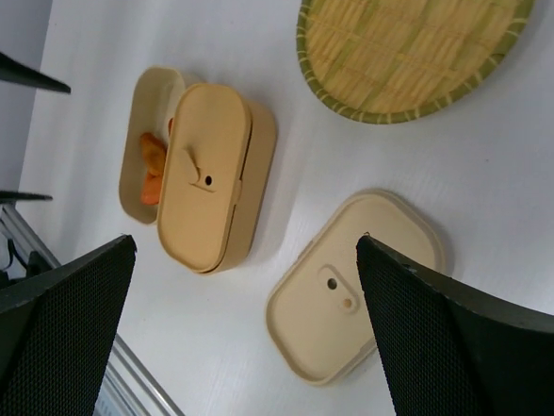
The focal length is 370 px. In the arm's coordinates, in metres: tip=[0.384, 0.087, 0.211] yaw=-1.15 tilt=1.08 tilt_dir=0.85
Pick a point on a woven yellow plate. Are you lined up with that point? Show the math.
Woven yellow plate: at (398, 39)
Where the gripper would land if lowered vertically: (388, 229)
Offset right in the picture ≈ 0.013 m
Offset up in the picture ≈ 0.153 m
Picture right, in the arm's axes = (cos(yaw), sin(yaw)) = (cos(-1.15), sin(-1.15)) = (0.408, -0.913)
Picture up, in the arm's axes = (-sin(yaw), cos(yaw)) = (0.913, 0.408)
Move = offset right · picture right + offset up · picture up = 0.013 · (0.408, -0.913) + 0.153 · (0.913, 0.408) = (0.145, 0.051) m
Goal = tip + move = (0.384, 0.087) + (0.145, 0.051) = (0.529, 0.138) m
Distance to move = √(0.145² + 0.051²) = 0.154 m
Lined up (within 0.02 m)? 0.154 ≥ 0.02, so no
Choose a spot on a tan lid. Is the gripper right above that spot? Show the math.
Tan lid: at (211, 125)
Where the gripper would land if lowered vertically: (388, 229)
Offset right in the picture ≈ -0.157 m
Offset up in the picture ≈ 0.099 m
Picture right, in the arm's axes = (cos(yaw), sin(yaw)) = (cos(-1.15), sin(-1.15)) = (0.408, -0.913)
Picture up, in the arm's axes = (-sin(yaw), cos(yaw)) = (0.913, 0.408)
Move = offset right · picture right + offset up · picture up = -0.157 · (0.408, -0.913) + 0.099 · (0.913, 0.408) = (0.026, 0.184) m
Goal = tip + move = (0.384, 0.087) + (0.026, 0.184) = (0.410, 0.271) m
Distance to move = √(0.026² + 0.184²) = 0.186 m
Lined up (within 0.02 m)? 0.186 ≥ 0.02, so no
